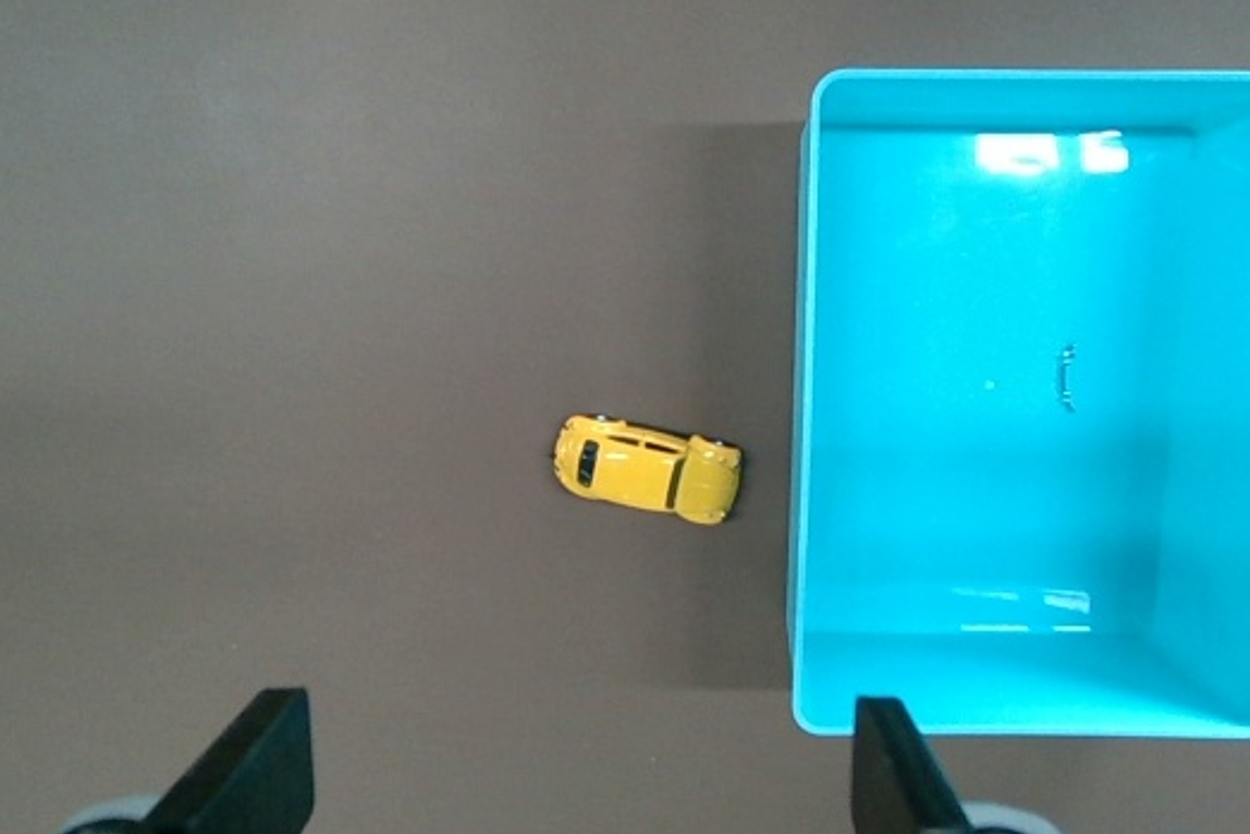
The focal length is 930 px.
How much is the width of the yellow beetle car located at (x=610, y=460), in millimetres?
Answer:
Something like 46 mm.
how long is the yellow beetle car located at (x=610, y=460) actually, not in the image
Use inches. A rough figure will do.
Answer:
4 in or so.
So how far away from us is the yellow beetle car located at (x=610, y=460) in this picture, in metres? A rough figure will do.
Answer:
Close to 0.51 m.
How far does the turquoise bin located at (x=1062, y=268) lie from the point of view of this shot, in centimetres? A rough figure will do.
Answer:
Somewhere near 52 cm.
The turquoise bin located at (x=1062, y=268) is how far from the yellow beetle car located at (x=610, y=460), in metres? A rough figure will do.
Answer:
Looks like 0.28 m.
